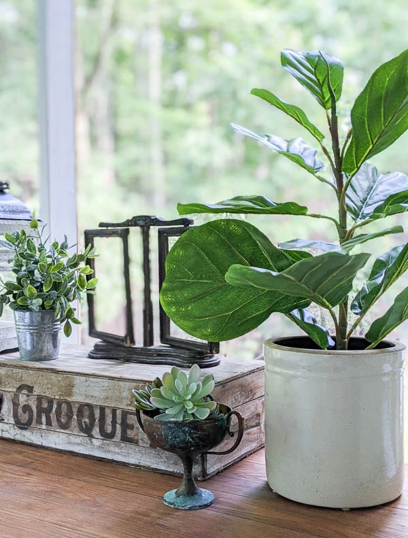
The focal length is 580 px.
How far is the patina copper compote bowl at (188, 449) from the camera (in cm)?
82.4
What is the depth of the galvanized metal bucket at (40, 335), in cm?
115.3
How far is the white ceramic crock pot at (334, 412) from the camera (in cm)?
81.5
